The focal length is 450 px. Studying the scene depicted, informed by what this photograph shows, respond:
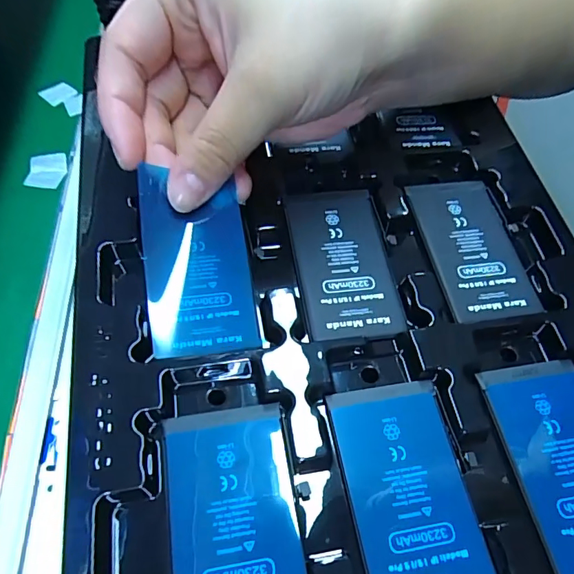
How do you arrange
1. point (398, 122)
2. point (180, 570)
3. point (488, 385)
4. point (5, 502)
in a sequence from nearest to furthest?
point (180, 570) < point (488, 385) < point (5, 502) < point (398, 122)

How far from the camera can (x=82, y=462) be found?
151 millimetres

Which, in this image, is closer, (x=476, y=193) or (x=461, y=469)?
(x=461, y=469)

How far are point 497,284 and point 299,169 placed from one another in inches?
4.51

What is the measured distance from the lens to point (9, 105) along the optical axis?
1.902 ft

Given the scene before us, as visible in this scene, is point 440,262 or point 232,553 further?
point 440,262

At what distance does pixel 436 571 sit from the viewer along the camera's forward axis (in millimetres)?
132

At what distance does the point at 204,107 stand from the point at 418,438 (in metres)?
0.17

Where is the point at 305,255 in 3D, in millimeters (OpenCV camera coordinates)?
(10, -12, 217)

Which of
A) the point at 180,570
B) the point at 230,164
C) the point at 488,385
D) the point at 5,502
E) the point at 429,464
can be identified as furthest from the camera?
the point at 5,502

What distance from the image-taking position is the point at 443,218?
23.4 centimetres

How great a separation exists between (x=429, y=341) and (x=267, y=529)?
0.318ft

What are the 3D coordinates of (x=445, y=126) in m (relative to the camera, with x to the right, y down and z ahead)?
(0.091, -0.086, 0.274)

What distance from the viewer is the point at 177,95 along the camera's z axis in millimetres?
219

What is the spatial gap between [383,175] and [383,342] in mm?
92

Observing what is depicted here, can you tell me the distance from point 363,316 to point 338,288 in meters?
0.02

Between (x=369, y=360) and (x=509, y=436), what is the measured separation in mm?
63

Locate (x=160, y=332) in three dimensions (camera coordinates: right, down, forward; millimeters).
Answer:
(-51, 20, 191)

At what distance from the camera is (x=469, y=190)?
246mm

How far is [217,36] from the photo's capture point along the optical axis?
0.20 meters

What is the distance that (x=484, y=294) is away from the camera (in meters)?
0.20

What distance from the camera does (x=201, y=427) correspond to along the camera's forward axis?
16.4 centimetres

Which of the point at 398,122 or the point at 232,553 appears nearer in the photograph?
the point at 232,553
